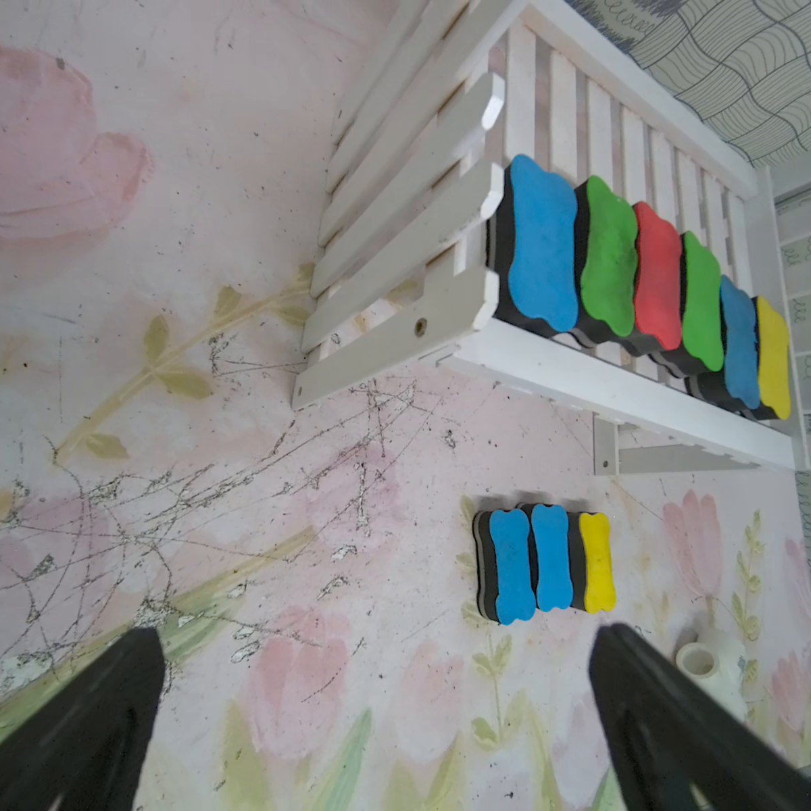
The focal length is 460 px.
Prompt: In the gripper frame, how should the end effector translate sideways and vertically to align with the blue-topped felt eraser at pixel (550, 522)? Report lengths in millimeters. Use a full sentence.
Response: The gripper should go 132 mm to the right and 150 mm down.

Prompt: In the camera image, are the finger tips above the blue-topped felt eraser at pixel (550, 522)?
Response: No.

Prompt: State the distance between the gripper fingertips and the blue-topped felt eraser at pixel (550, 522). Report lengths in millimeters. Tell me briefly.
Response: 287 mm, roughly.

